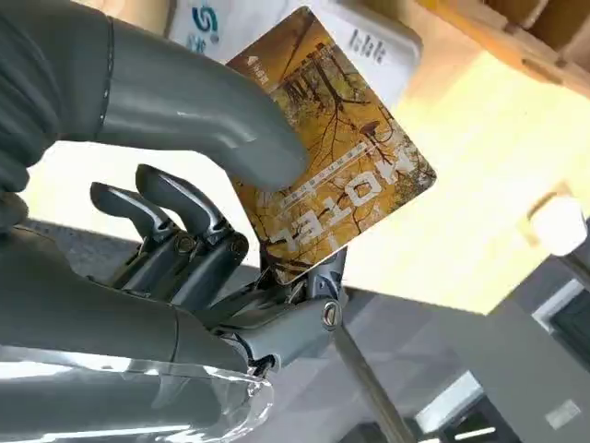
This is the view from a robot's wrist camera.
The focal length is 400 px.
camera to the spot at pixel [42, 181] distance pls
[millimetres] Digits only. 204
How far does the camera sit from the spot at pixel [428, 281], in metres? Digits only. 0.429
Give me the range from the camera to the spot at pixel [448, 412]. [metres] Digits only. 3.133
